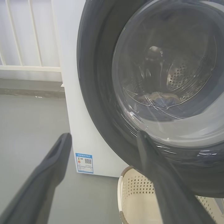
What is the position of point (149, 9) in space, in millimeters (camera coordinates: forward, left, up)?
(320, -81, 224)

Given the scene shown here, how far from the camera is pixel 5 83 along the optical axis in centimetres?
132.7

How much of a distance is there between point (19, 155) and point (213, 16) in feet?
2.971

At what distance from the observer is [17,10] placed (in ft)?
3.325

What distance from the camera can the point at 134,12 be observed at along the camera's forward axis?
319 mm

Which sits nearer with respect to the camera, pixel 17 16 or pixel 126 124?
pixel 126 124

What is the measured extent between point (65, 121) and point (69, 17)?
725mm

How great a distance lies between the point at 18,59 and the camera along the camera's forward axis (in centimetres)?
121.1

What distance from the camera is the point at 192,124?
460mm

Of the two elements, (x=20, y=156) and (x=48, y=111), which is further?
(x=48, y=111)

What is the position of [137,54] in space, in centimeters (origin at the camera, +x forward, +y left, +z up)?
(39.4, -6.6, 15.1)

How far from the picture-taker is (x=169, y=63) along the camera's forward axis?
1.324 ft

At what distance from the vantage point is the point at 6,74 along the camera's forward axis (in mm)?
1350

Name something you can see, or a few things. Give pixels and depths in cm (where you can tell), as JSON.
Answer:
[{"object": "white railing", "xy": [2, 65], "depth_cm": 125.2}, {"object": "door glass", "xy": [189, 78]}]

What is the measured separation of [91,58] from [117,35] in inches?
3.29

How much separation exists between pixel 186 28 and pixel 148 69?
129 millimetres

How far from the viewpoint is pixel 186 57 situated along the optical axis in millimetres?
390

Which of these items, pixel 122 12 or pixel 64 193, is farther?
pixel 64 193
